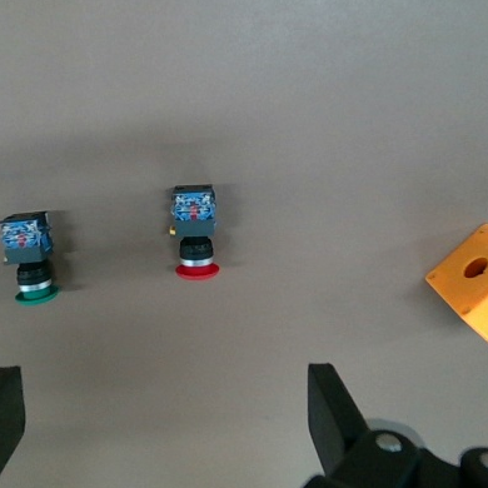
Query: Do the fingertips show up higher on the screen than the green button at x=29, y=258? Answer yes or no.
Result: no
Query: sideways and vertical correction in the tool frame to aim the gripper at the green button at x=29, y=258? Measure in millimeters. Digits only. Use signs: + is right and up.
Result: [-132, -22]
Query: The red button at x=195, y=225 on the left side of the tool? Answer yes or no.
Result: no
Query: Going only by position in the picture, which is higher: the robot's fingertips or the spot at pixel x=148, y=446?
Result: the robot's fingertips
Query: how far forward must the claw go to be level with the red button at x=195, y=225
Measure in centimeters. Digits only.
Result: 24.1
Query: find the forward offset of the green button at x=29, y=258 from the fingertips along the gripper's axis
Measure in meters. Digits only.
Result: 0.253
